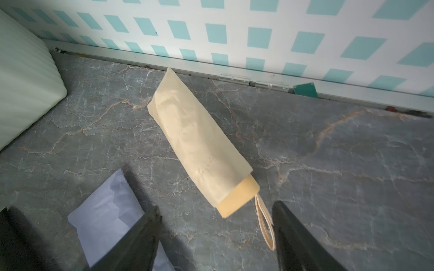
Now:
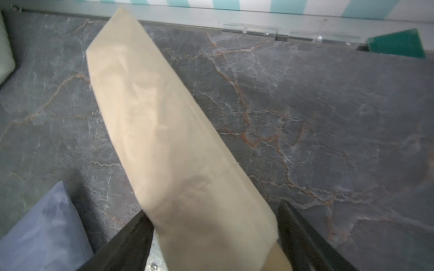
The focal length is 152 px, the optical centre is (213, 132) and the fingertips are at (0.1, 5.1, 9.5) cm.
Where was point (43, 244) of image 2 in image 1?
[116, 205]
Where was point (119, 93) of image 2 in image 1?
[175, 113]
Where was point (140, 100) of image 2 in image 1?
[187, 116]
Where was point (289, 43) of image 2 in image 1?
[256, 88]
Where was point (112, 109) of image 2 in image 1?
[170, 120]
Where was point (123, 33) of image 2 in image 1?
[173, 83]
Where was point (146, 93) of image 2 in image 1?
[190, 113]
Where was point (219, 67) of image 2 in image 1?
[220, 99]
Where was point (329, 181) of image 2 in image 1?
[277, 154]
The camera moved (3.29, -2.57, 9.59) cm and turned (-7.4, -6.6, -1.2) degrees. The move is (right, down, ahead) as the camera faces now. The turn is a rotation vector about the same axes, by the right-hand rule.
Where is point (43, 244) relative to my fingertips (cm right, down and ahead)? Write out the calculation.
In image 1: (116, 205)
Lens distortion: small
With the camera's turn undone = (116, 205) rotated by (7.4, 6.6, 1.2) degrees = (142, 177)
Parallax in x = 142 - 43 = 99 px
Pixels from centre = 142 - 213 = -71 px
Depth = (focal length * move right - pixels from centre * move ahead) / parallax = (152 * 3.29 - (-71) * 9.59) / 99 = (500.08 - (-680.89)) / 99 = 1180.97 / 99 = 11.9 cm
Right of the camera ~ -13.3 cm
Down from the camera ~ 8.3 cm
From the fingertips = (right, down, depth) - fingertips = (-13.3, 8.3, 11.9) - (0.1, 5.1, 9.5) = (-13.4, 3.2, 2.4) cm
Would closing now pinch that exact spot? no
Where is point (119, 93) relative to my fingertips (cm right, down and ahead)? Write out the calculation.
In image 1: (175, 113)
Lens distortion: small
With the camera's turn undone = (175, 113) rotated by (7.4, 6.6, 1.2) degrees = (193, 93)
Parallax in x = 193 - 119 = 74 px
Pixels from centre = 193 - 213 = -20 px
Depth = (focal length * move right - pixels from centre * move ahead) / parallax = (152 * 3.29 - (-20) * 9.59) / 74 = (500.08 - (-191.8)) / 74 = 691.88 / 74 = 9.3 cm
Right of the camera ~ -5.8 cm
Down from the camera ~ -2.2 cm
From the fingertips = (right, down, depth) - fingertips = (-5.8, -2.2, 9.3) - (0.1, 5.1, 9.5) = (-5.9, -7.3, -0.2) cm
Would closing now pinch that exact spot? no
